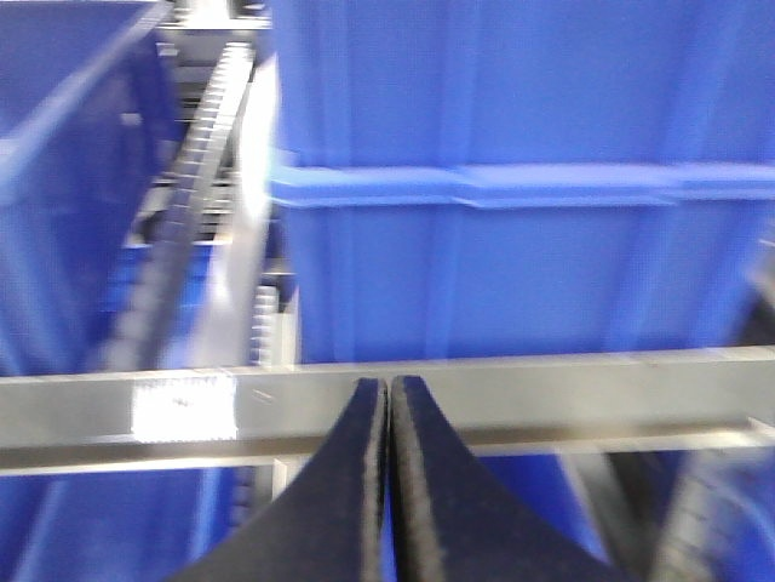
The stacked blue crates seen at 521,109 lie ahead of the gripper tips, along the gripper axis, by 0.272 m.
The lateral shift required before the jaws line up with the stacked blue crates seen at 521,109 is 0.084 m to the right.
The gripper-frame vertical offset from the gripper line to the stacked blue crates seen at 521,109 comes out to 0.032 m up.
